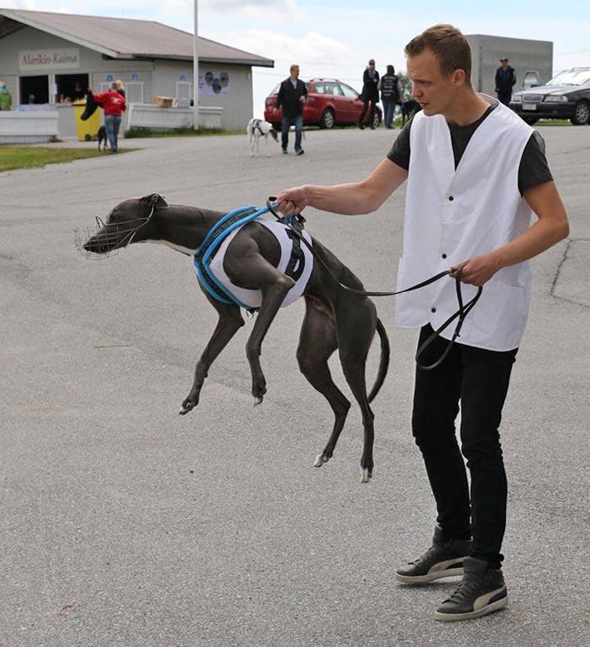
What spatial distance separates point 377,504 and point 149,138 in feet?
93.0

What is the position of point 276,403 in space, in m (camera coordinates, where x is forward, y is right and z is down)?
(8.35, -0.13, 0.59)

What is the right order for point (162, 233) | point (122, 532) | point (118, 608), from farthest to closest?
point (122, 532) > point (118, 608) > point (162, 233)

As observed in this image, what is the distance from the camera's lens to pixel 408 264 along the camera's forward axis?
4.59 meters

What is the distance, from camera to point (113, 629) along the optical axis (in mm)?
4711

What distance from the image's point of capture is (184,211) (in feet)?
13.4

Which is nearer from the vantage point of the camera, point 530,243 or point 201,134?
point 530,243

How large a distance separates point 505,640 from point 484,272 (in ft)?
4.96

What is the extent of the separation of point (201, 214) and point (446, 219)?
98 centimetres

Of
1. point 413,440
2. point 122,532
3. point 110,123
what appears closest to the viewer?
point 122,532

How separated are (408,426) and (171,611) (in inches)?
128

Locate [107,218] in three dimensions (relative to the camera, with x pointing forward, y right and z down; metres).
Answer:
(4.04, -0.67, -0.37)

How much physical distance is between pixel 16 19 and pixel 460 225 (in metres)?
41.5

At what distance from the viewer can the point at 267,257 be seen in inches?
162

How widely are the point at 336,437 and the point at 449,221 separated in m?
0.99

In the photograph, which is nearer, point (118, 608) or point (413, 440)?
point (118, 608)

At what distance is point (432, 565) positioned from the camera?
16.6 ft

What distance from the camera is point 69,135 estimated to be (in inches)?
1566

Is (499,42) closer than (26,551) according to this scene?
No

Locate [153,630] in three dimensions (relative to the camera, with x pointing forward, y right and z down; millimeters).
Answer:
(4688, -585, 1268)

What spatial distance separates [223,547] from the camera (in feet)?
18.4

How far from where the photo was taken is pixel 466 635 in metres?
4.59

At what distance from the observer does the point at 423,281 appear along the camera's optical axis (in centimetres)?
454
